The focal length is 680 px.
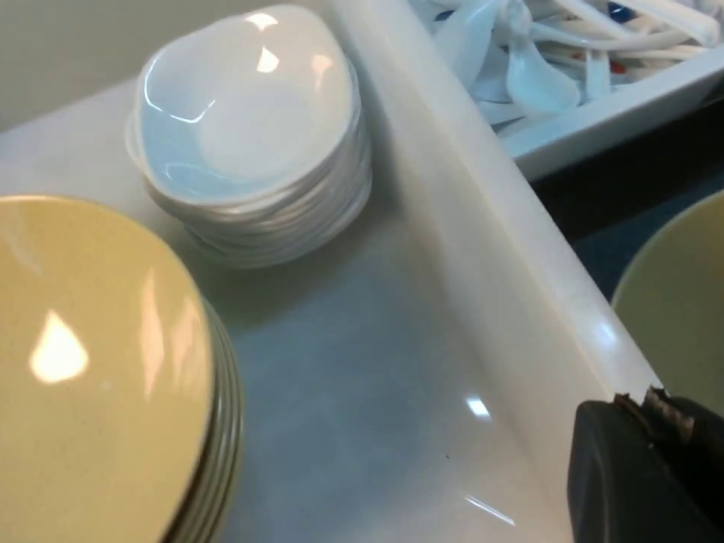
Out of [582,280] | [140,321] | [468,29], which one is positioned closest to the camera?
[582,280]

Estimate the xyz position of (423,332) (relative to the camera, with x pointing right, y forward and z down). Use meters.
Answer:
(0.038, 0.415, 0.038)

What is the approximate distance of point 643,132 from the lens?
437 millimetres

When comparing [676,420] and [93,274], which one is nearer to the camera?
[676,420]

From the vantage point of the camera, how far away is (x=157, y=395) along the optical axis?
1.033 ft

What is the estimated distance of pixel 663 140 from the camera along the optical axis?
0.450 m

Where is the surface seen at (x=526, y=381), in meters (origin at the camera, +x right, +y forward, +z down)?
(0.080, 0.331, 0.054)

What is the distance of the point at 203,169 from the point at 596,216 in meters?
0.244

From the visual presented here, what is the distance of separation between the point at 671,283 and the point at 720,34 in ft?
0.544

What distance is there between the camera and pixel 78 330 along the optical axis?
0.352m

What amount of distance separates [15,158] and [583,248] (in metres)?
0.426

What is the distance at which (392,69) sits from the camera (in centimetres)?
34.8

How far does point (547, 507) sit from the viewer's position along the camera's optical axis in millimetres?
359

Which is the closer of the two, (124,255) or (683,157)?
(124,255)

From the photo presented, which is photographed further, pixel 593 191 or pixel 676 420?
pixel 593 191

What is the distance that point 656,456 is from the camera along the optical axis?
9.6 cm

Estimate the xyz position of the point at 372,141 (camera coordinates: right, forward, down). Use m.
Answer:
(0.006, 0.427, -0.082)

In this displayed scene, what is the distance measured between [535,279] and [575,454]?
16.3 cm

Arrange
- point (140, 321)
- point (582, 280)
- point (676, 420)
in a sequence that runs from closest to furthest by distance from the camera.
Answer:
point (676, 420) → point (582, 280) → point (140, 321)

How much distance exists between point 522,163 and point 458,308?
0.091m

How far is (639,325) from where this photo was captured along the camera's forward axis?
1.071 ft

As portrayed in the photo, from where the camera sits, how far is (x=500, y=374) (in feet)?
1.218

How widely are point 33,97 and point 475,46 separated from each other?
345 mm
